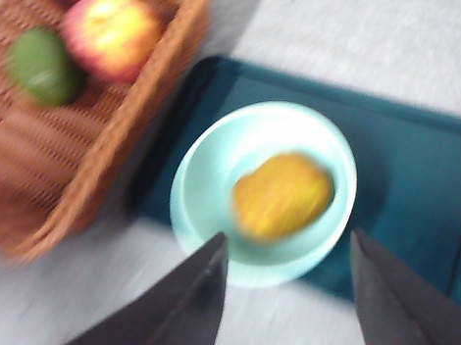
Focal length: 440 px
Query: Along the line the hand is pointing, how far ahead of the fingertips does the brown-orange fruit at [281, 197] lie? Answer in a sentence.
Result: Looking down the gripper's axis, the fingertips are behind the brown-orange fruit at [281, 197] by 15.7 centimetres.
Query: Along the line the hand is pointing, how far ahead of the fingertips does the mint-teal bowl at [200, 201] lie? Answer in a sentence.
Result: Looking down the gripper's axis, the fingertips are behind the mint-teal bowl at [200, 201] by 17.0 centimetres.
Query: left or right of the gripper, the mint-teal bowl at [200, 201]? Answer in a sentence.
Result: To bring the tool in line with the mint-teal bowl at [200, 201], nudge it left.
Query: side-to-side offset of the brown-orange fruit at [281, 197] from fingertips
Answer in a sentence.
Result: Compared with the fingertips, the brown-orange fruit at [281, 197] sits off to the side by 0.4 centimetres left.
